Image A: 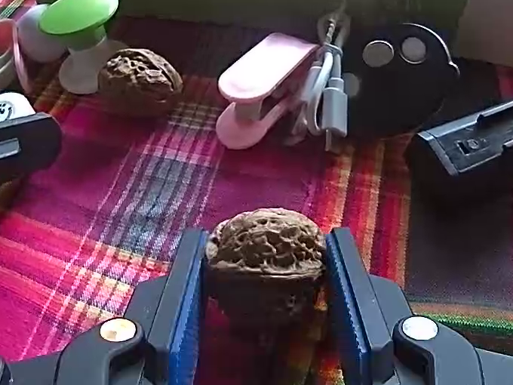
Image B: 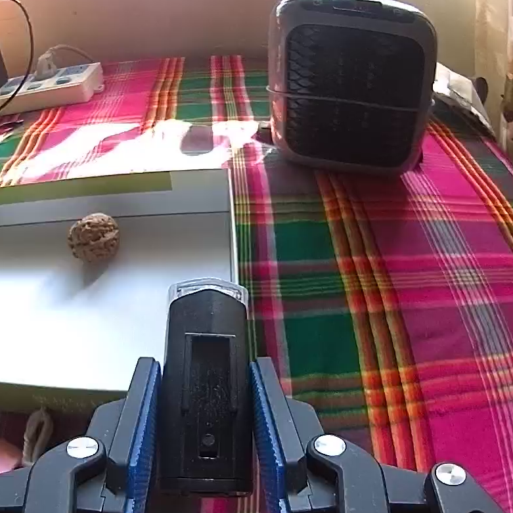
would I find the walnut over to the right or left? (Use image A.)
Left
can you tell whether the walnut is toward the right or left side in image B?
Left
